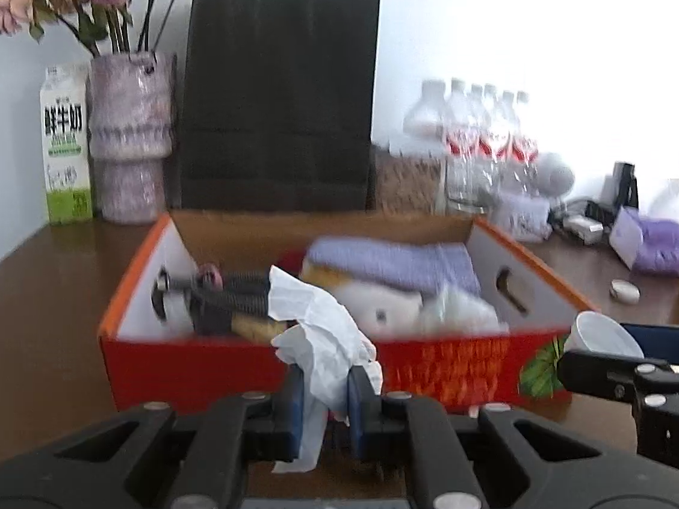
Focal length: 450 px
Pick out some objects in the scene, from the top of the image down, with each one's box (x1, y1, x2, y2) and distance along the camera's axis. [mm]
marbled flower vase: [90, 52, 176, 224]; 528 mm
milk carton: [40, 65, 93, 224]; 538 mm
clear plastic bottle: [403, 79, 450, 141]; 688 mm
clear plastic bottle: [444, 79, 490, 214]; 654 mm
red cardboard box: [99, 211, 592, 413]; 226 mm
purple folded cloth: [307, 237, 481, 296]; 379 mm
white plush toy: [328, 280, 423, 341]; 320 mm

